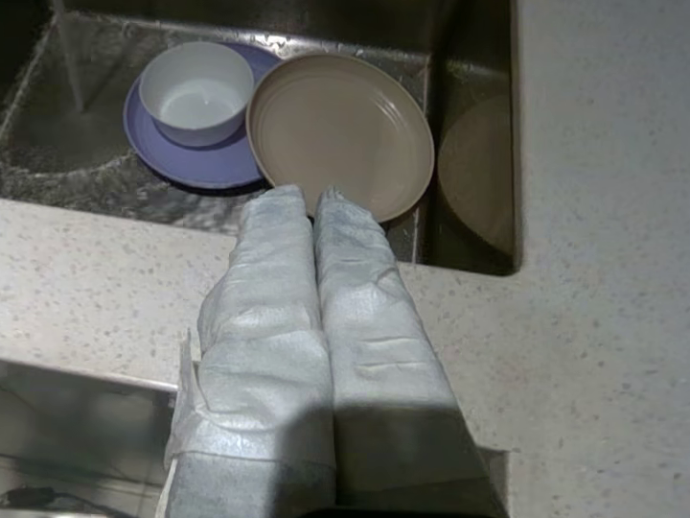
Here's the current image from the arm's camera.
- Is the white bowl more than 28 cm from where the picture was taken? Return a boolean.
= True
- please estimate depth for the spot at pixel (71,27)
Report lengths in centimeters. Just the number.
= 68
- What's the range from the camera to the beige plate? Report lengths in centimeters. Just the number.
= 62
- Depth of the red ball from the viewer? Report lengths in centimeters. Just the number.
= Red ball not visible.
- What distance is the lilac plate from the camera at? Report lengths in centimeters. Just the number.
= 61
